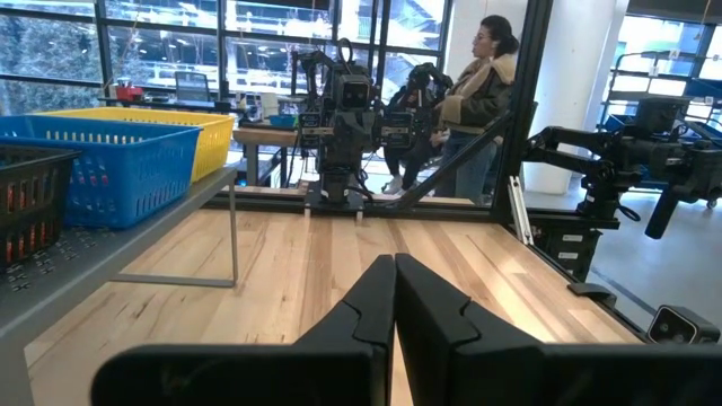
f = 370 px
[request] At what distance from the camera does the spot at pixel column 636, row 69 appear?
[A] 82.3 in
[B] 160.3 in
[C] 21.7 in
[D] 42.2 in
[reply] [B] 160.3 in
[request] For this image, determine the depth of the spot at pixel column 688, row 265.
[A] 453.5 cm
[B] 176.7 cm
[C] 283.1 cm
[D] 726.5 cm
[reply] [C] 283.1 cm
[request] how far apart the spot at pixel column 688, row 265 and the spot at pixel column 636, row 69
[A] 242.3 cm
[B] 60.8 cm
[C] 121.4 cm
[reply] [A] 242.3 cm
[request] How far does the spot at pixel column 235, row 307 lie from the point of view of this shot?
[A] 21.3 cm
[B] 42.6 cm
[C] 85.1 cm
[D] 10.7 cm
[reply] [B] 42.6 cm
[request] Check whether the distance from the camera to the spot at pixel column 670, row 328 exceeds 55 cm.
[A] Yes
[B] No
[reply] [B] No
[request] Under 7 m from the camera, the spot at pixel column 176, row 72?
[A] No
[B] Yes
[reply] [B] Yes
